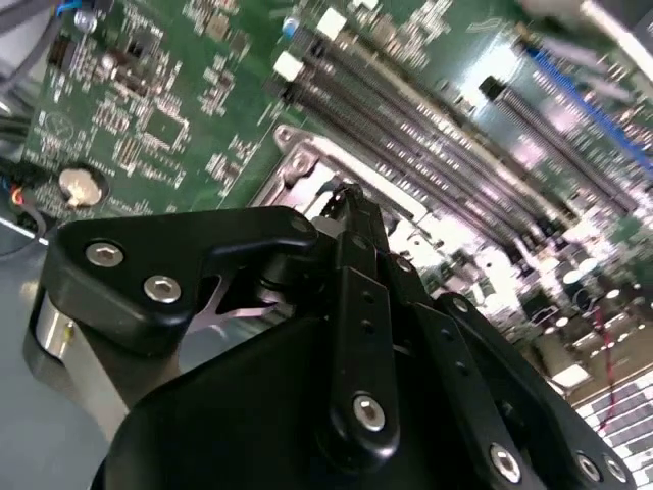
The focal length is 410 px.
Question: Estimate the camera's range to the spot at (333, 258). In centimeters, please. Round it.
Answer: ~11 cm

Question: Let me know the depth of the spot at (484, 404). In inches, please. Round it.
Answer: ~3 in

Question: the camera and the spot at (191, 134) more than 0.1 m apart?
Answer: yep

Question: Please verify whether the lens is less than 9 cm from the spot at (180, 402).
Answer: yep

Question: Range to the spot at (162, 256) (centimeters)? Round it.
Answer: ~8 cm

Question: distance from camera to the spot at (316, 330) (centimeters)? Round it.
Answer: ~9 cm

